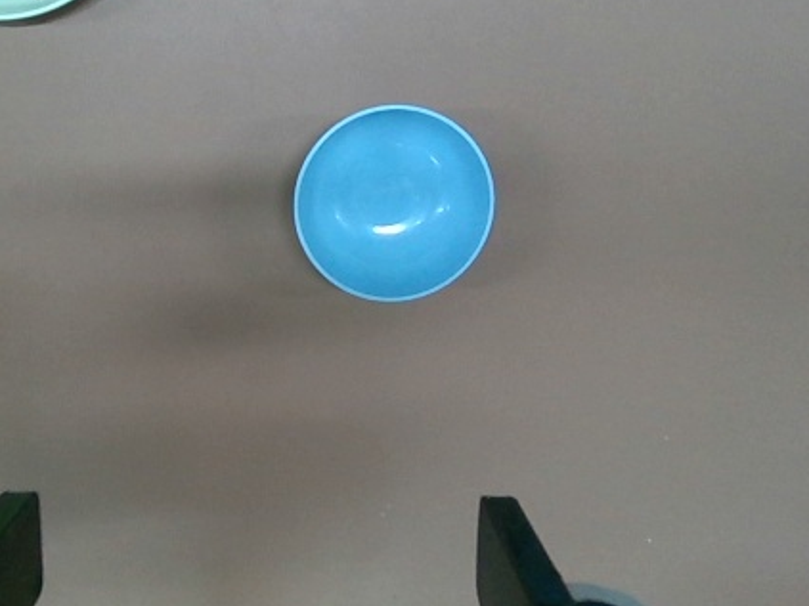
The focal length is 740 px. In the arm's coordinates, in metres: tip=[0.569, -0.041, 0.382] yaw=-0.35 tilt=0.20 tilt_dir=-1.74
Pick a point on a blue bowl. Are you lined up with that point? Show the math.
Blue bowl: pixel (394, 194)
Going straight down, the gripper lands at: (275, 170)
Error right in the image ≈ 0.086 m
Error up in the image ≈ -0.019 m
Image right, in the arm's axes = (cos(yaw), sin(yaw)) = (cos(-0.35), sin(-0.35)) = (0.939, -0.343)
Image up, in the arm's axes = (-sin(yaw), cos(yaw)) = (0.343, 0.939)
Move = error right * image right + error up * image up = 0.086 * (0.939, -0.343) + (-0.019) * (0.343, 0.939) = (0.074, -0.047) m
New position = tip + move = (0.569, -0.041) + (0.074, -0.047) = (0.643, -0.088) m
Distance to move = sqrt(0.074^2 + (-0.047)^2) = 0.088 m
Lined up (within 0.02 m)? 0.088 >= 0.02, so no
